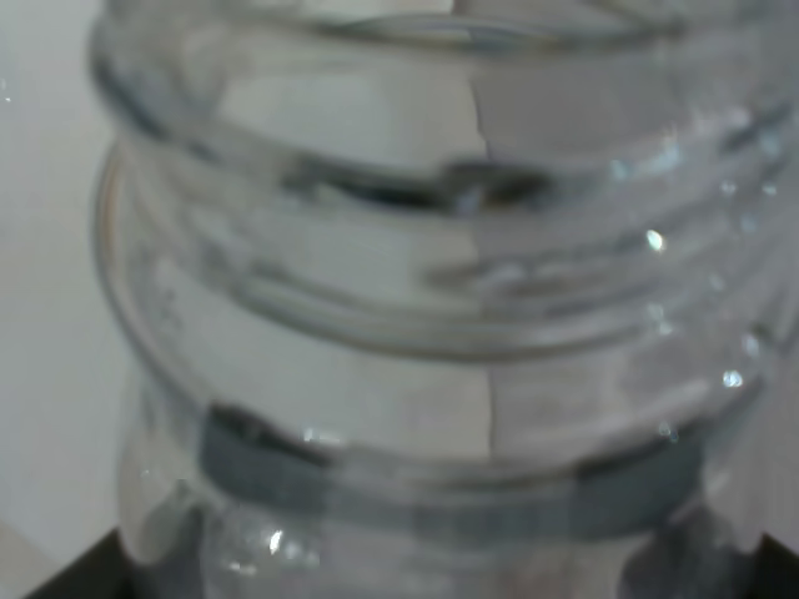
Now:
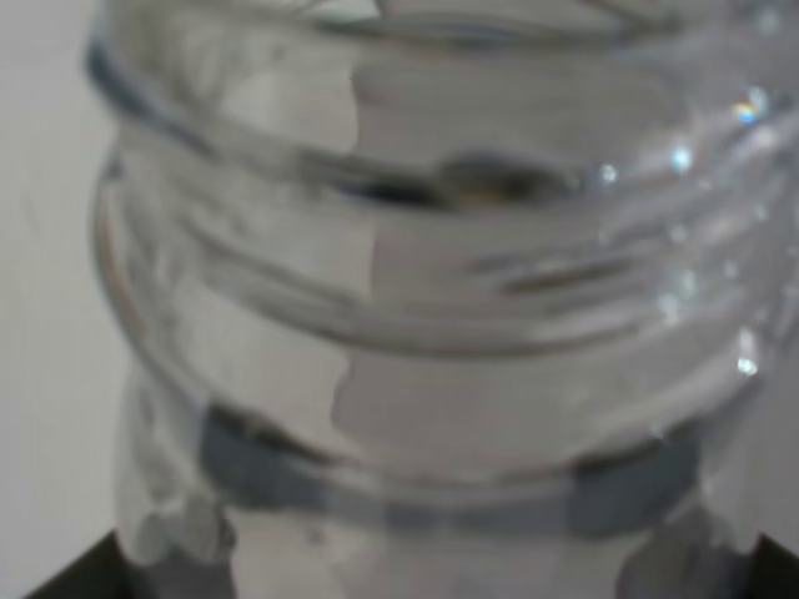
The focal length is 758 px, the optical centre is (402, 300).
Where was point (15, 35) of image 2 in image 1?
out of view
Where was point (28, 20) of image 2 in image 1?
out of view
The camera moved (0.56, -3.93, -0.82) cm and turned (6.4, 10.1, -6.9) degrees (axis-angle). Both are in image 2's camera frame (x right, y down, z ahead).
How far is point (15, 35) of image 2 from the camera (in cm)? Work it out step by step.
Same point in image 1: out of view, so can't triangulate
Depth ≈ 28.8 cm
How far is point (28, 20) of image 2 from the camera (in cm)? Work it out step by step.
Same point in image 1: out of view, so can't triangulate
Depth ≈ 29.2 cm
